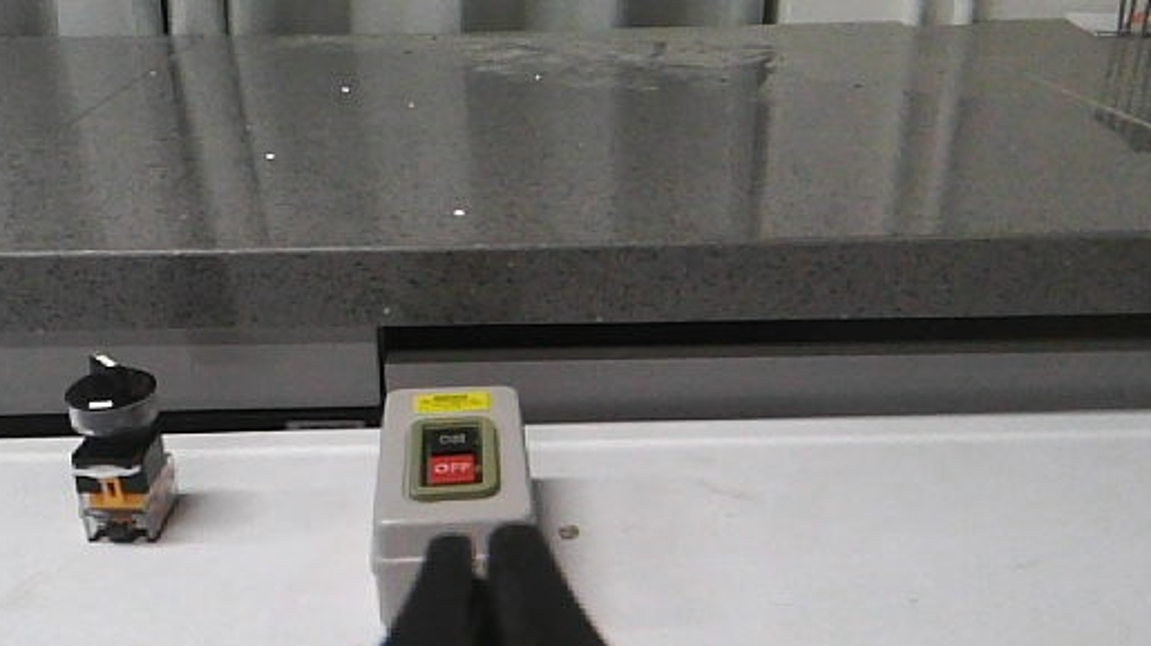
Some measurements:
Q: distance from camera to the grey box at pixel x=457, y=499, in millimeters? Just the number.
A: 390
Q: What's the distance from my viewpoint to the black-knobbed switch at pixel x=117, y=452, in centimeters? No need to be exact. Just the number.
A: 43
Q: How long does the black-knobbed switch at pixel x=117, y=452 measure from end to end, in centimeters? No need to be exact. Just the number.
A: 8
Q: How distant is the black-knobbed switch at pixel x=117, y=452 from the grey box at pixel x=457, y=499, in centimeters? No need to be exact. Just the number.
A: 14
